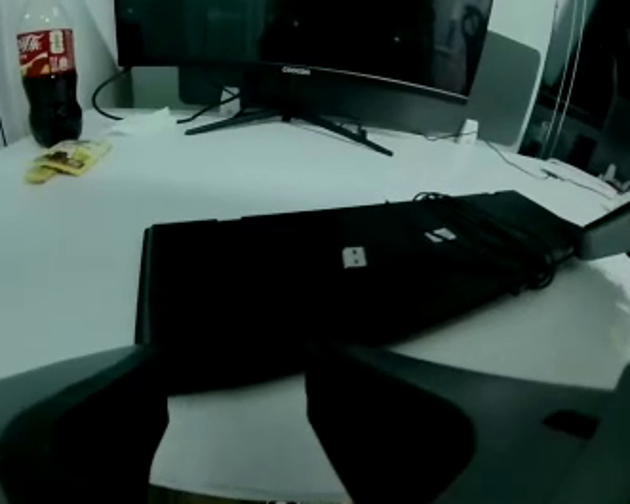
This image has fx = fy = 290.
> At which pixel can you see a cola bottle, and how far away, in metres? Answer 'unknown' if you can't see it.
(48,67), 0.21 meters
